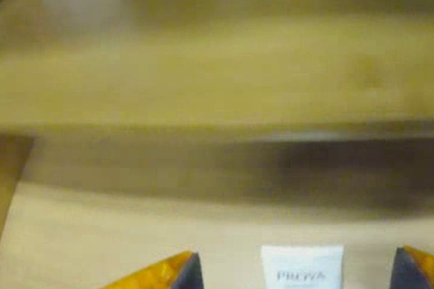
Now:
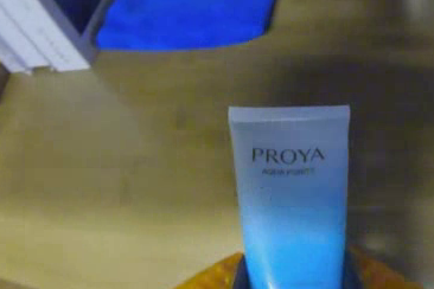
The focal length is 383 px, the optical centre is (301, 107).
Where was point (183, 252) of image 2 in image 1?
[144, 64]
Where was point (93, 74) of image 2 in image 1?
out of view
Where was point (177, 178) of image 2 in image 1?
[159, 12]
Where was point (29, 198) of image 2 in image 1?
[9, 50]
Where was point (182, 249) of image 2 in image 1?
[144, 61]
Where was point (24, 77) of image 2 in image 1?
out of view
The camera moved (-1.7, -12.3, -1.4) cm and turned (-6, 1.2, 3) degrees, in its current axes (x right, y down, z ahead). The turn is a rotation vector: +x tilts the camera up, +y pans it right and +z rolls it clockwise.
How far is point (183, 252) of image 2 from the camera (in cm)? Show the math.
In image 1: (144, 64)
Lens distortion: too large to triangulate
Depth by eye ≈ 17.7 cm
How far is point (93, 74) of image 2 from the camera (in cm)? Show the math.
In image 1: out of view, so can't triangulate
Depth by eye ≈ 25.7 cm
